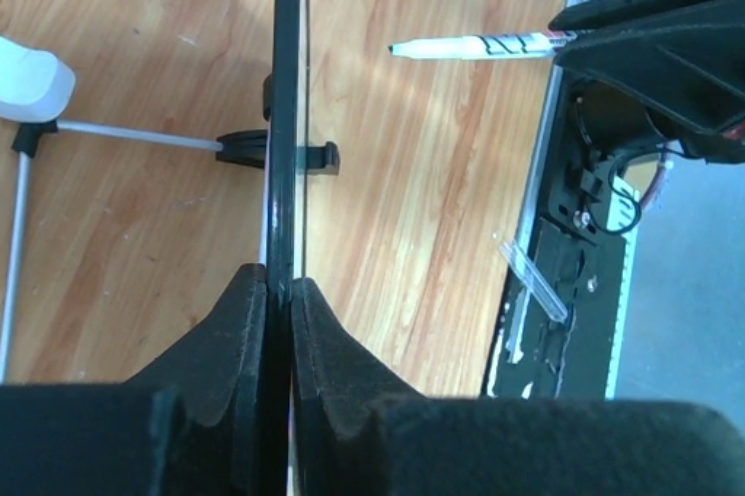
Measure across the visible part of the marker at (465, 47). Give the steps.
Real size ≈ 7.3 cm
Edge pixels: (389, 50), (569, 43)
Apparent size = √((569 − 389)² + (50 − 43)²) = 180 px
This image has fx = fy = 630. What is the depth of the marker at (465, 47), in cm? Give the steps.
Distance = focal length × real size / apparent size = 630 × 7.3 / 180 = 25.6 cm
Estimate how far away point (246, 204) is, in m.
0.351
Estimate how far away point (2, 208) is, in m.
0.288
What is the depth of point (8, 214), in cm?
28.9
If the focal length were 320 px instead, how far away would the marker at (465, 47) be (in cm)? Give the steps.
Distance = focal length × real size / apparent size = 320 × 7.3 / 180 = 13.0 cm
